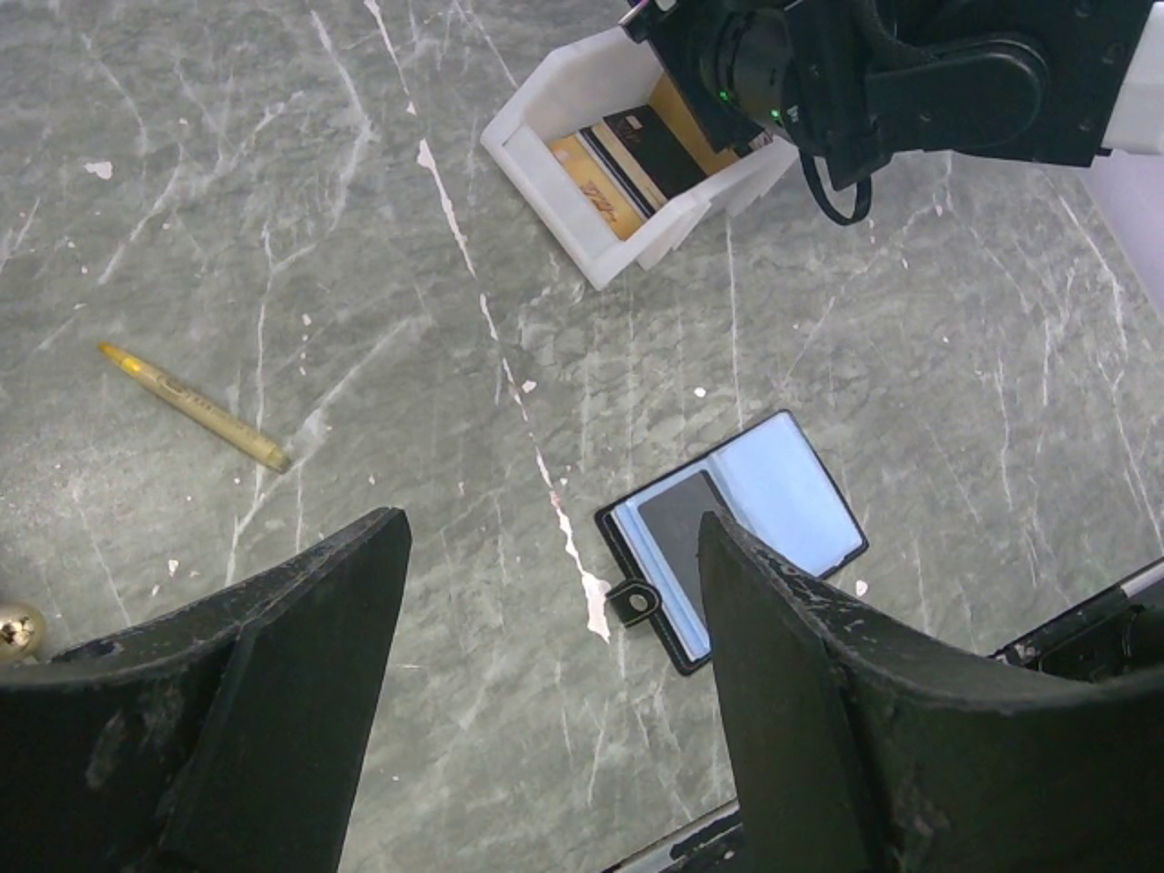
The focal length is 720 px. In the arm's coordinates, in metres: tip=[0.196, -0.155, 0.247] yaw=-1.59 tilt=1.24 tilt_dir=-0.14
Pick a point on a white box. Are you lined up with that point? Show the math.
White box: at (604, 73)
Spot straight below the gripper: (435, 629)
Offset right in the image ~ 0.071 m
Offset up in the image ~ 0.333 m
Image right, in the arm's axes = (cos(yaw), sin(yaw)) = (cos(-1.59), sin(-1.59)) = (-0.019, -1.000)
Image up, in the arm's axes = (-sin(yaw), cos(yaw)) = (1.000, -0.019)
Move = offset right * image right + offset up * image up = 0.071 * (-0.019, -1.000) + 0.333 * (1.000, -0.019) = (0.332, -0.077) m
New position = tip + move = (0.196, -0.155) + (0.332, -0.077) = (0.528, -0.232) m
Distance to move = sqrt(0.332**2 + (-0.077)**2) = 0.341 m
Lined up (within 0.02 m)? 0.341 >= 0.02, so no
